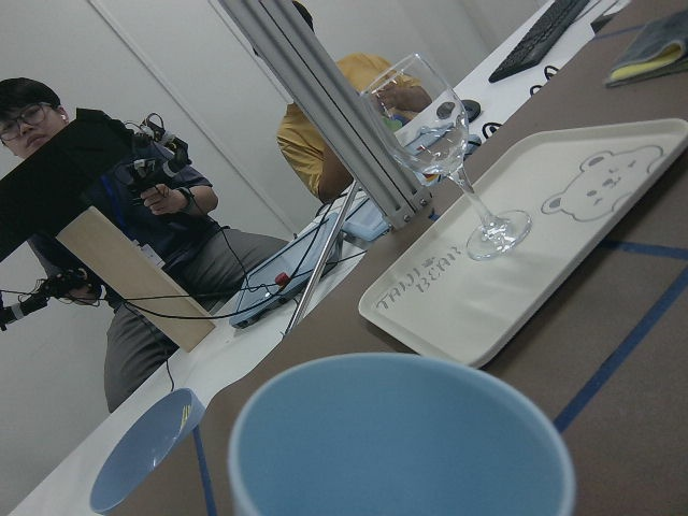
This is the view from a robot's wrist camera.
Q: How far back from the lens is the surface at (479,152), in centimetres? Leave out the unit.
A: 70.2
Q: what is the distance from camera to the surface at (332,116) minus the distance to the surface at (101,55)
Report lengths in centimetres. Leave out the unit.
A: -156.8
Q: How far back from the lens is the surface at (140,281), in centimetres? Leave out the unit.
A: 115.0
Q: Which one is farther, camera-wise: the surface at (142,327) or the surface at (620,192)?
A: surface at (142,327)
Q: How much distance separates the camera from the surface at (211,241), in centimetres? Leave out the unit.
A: 154.9
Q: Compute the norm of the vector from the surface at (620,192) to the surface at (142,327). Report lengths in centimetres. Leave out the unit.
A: 127.1
